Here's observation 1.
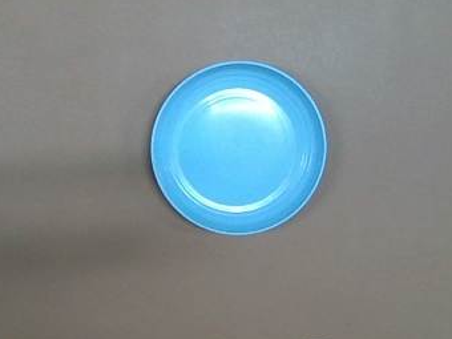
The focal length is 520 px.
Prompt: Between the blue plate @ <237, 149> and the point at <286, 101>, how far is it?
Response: Roughly 7.9 cm.

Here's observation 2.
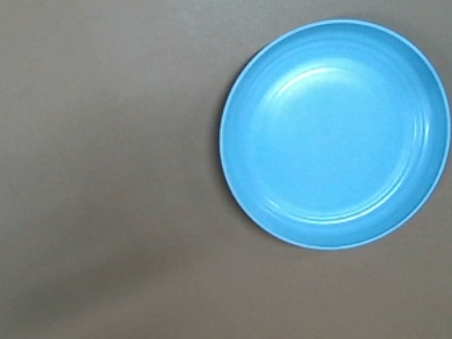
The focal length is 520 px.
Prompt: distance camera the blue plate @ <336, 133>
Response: Roughly 46.5 cm.

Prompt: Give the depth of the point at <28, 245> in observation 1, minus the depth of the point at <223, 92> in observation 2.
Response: 15.6 cm.

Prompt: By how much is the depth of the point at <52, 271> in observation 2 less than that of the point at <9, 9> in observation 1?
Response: 9.9 cm.

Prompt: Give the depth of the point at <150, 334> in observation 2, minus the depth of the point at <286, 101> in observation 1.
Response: -10.5 cm.

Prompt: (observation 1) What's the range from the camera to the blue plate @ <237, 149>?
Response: Roughly 60.4 cm.

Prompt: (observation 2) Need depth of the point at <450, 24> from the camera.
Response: Roughly 46.0 cm.

